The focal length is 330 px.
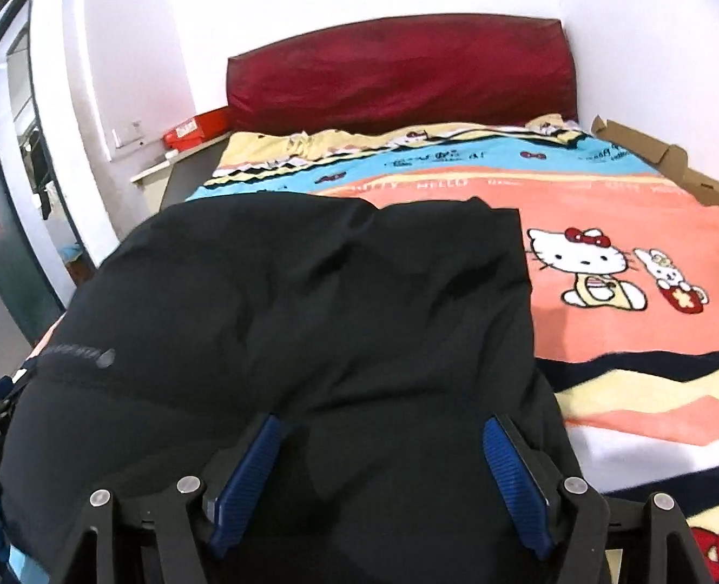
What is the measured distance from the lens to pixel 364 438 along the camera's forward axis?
0.12 metres

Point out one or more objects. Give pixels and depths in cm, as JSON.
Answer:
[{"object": "garment", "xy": [322, 297], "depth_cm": 16.7}, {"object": "striped orange cartoon blanket", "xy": [646, 340], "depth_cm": 23.2}]

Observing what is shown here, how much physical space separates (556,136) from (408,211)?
3.355ft

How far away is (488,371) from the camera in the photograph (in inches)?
5.62

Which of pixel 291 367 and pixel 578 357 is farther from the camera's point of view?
pixel 578 357

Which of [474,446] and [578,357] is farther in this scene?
[578,357]

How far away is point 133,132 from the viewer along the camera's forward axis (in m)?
1.03

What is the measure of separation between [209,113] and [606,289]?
59.89 inches

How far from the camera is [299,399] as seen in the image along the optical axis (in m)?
0.14

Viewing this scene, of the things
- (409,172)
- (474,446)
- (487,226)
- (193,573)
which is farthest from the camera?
(409,172)

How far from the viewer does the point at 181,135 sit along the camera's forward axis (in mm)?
1192

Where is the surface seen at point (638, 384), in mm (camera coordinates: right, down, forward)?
(214, 65, 183)

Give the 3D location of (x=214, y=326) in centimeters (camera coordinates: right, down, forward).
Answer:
(-7.1, 1.6, 15.2)

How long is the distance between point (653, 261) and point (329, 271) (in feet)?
1.48

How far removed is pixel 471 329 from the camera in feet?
0.51

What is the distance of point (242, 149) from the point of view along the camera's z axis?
4.076ft

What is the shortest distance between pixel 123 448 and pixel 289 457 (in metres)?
0.07

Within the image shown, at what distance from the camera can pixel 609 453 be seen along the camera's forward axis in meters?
0.15
